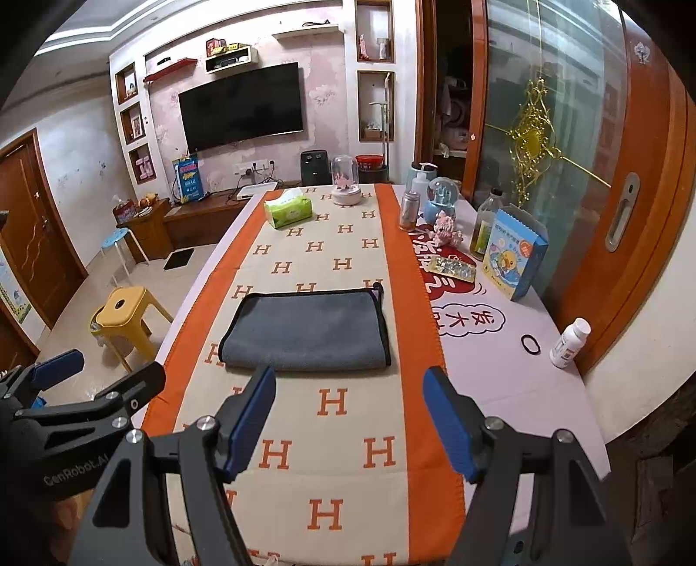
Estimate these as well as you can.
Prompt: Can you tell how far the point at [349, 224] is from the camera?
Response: about 784 millimeters

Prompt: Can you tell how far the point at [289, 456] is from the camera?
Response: about 325 millimeters

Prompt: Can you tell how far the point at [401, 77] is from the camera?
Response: about 1477 millimeters

